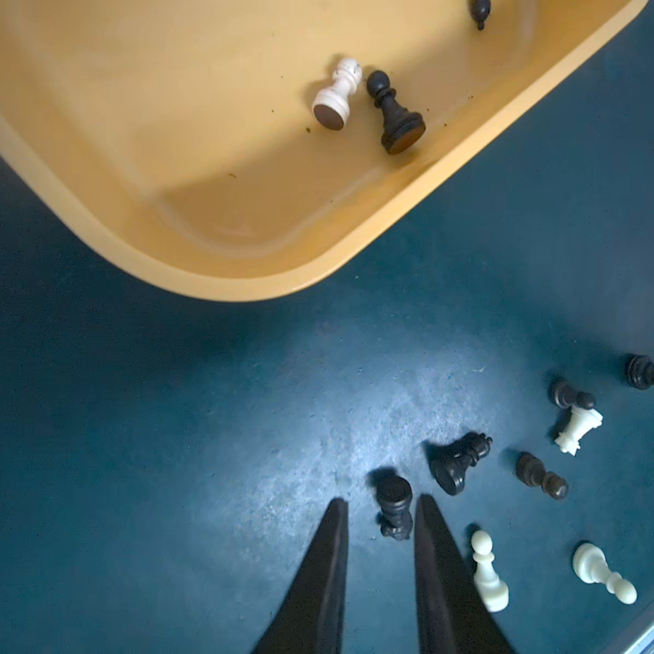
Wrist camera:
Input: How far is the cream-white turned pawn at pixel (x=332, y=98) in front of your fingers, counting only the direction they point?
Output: Roughly 11.3 cm.
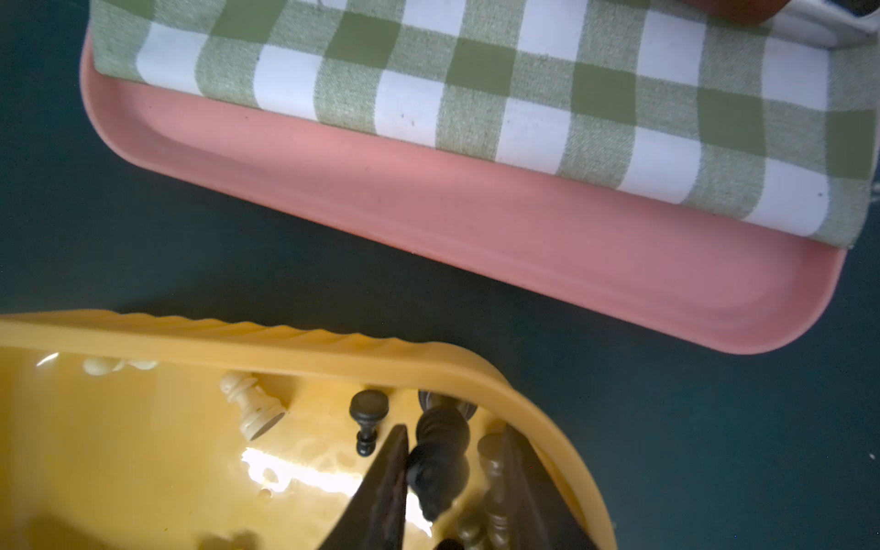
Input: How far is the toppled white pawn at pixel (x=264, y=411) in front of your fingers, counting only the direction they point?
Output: Roughly 2.9 cm.
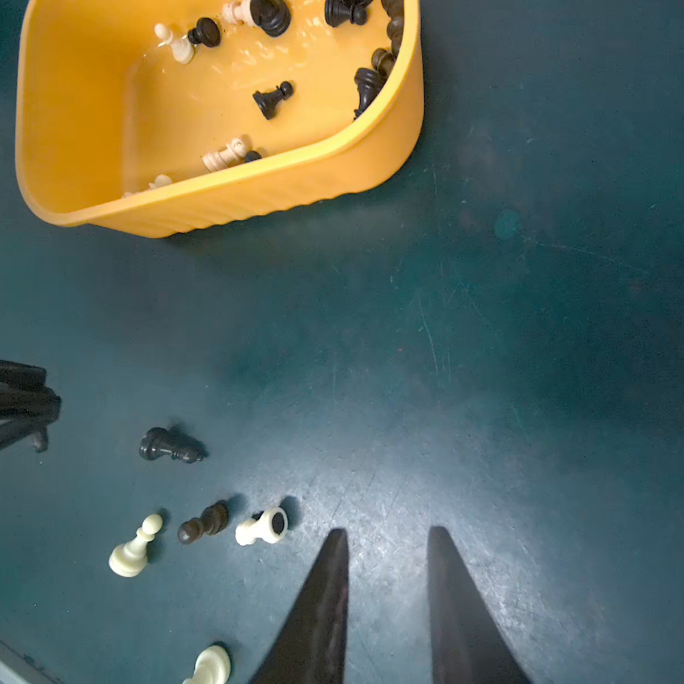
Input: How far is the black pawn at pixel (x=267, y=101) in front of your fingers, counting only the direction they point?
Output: Roughly 21.6 cm.
